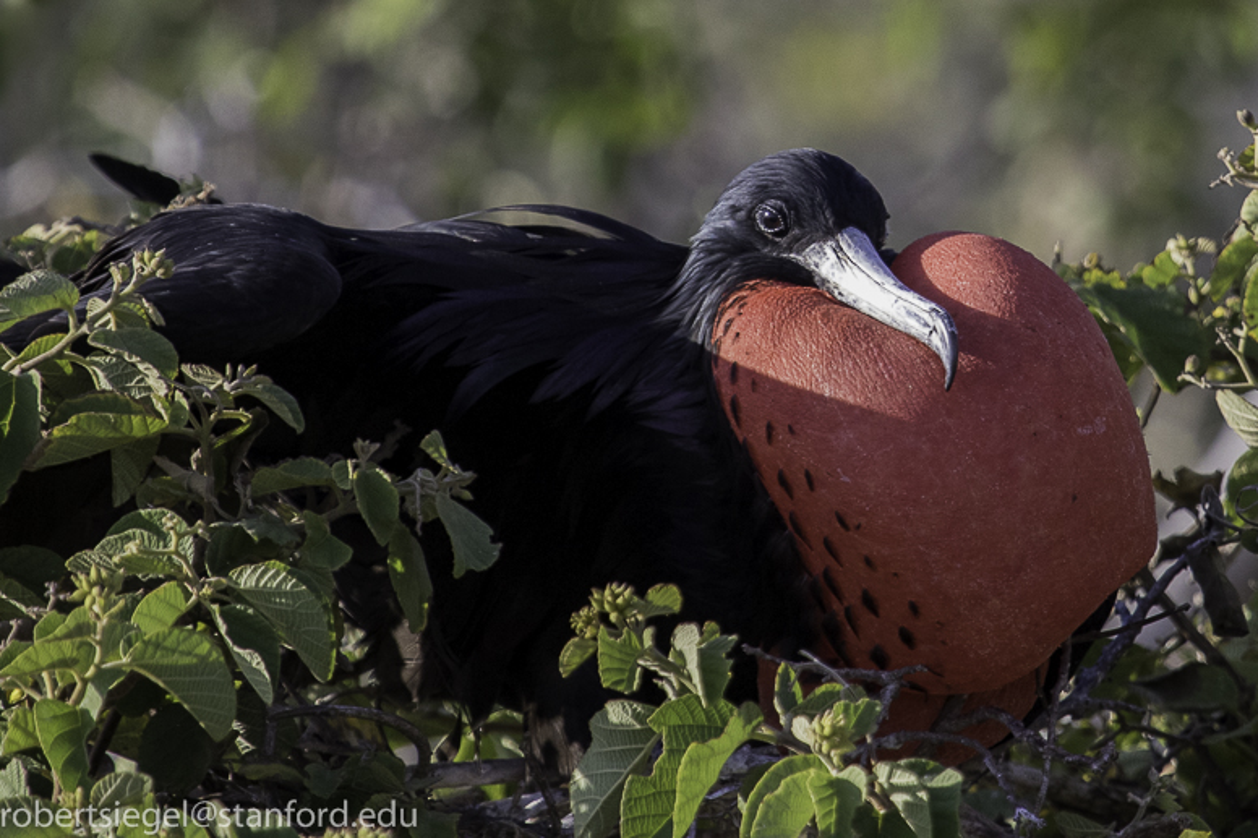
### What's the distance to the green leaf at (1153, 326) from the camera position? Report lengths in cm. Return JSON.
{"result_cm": 89.5}

